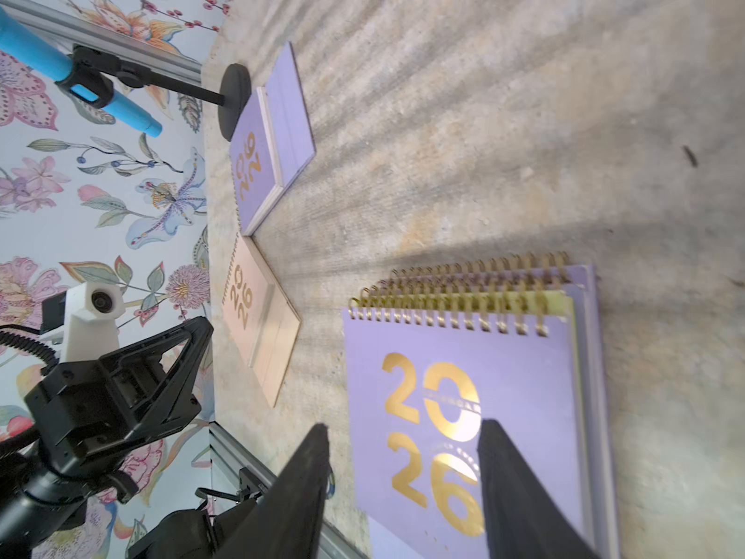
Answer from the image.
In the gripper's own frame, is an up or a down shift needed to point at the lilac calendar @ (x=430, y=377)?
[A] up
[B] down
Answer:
B
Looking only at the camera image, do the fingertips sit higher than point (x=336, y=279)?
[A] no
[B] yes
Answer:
A
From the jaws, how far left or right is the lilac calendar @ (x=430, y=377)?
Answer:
Right 0.017 metres
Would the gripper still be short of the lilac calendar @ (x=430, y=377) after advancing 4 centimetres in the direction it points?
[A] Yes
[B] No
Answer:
A
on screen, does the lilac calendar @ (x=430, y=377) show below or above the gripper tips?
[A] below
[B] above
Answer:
B
